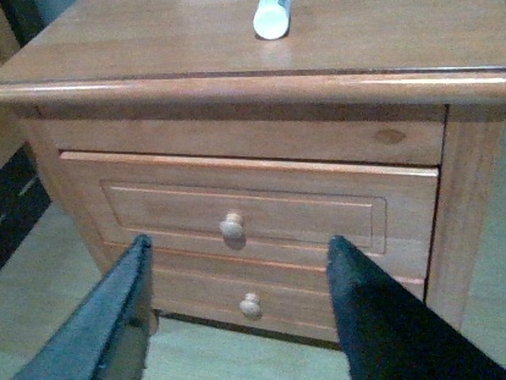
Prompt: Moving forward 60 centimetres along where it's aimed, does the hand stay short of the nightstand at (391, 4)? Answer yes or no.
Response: no

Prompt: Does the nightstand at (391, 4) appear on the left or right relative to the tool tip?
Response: right

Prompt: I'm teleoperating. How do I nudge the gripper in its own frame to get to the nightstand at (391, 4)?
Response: right: 16.7 centimetres; down: 4.0 centimetres; forward: 36.5 centimetres

